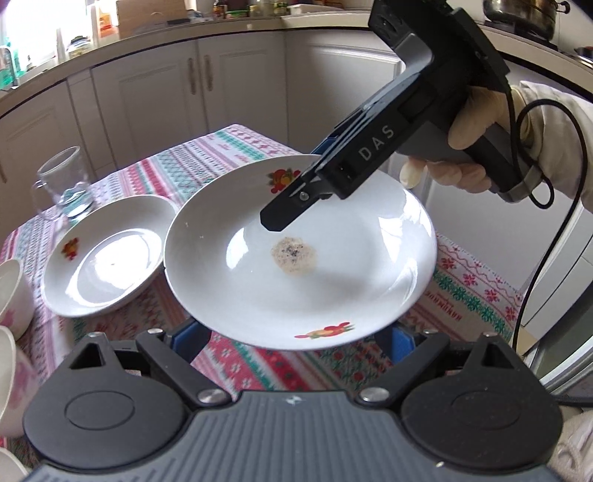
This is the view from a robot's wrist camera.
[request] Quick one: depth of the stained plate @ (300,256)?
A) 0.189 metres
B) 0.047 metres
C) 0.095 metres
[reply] A
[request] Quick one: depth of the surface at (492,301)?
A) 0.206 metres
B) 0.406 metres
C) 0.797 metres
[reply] A
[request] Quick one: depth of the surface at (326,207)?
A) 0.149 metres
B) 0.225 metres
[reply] B
